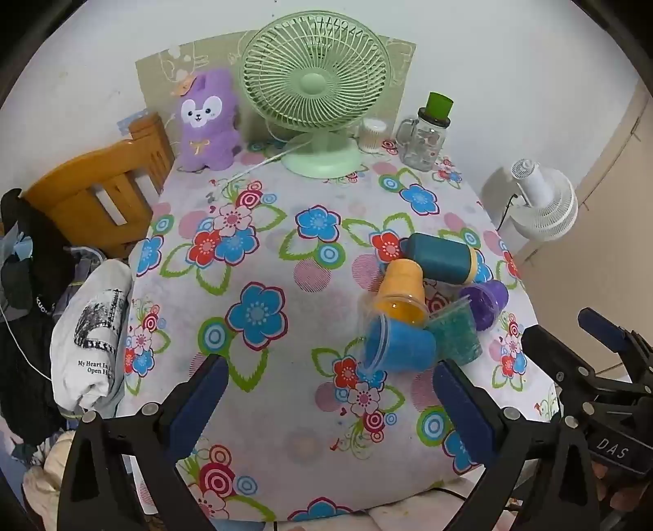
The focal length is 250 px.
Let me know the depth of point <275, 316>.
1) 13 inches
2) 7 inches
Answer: 1
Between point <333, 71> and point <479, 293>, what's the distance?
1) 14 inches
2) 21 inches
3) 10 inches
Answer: 1
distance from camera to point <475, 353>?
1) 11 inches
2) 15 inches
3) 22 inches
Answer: 1
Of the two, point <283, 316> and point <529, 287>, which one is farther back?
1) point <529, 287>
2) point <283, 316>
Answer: 1
